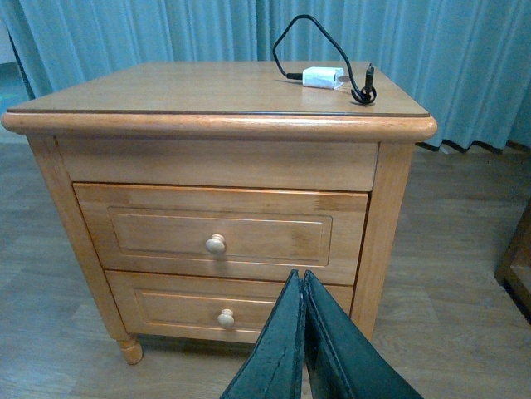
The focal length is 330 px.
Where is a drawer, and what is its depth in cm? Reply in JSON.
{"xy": [150, 229], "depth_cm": 43.6}
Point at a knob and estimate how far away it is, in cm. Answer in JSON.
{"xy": [216, 241], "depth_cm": 41.4}
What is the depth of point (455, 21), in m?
1.120
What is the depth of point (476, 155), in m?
1.364
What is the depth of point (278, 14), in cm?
120.8
